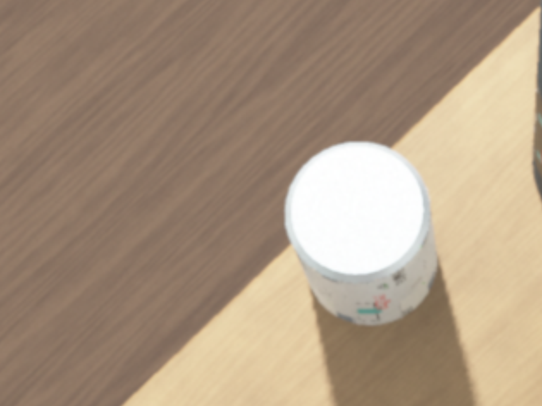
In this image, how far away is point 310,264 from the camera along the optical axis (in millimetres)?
957

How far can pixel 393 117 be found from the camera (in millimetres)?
2080

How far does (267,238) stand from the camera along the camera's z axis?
6.757 feet

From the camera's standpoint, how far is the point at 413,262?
3.158ft

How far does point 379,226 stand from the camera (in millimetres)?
955
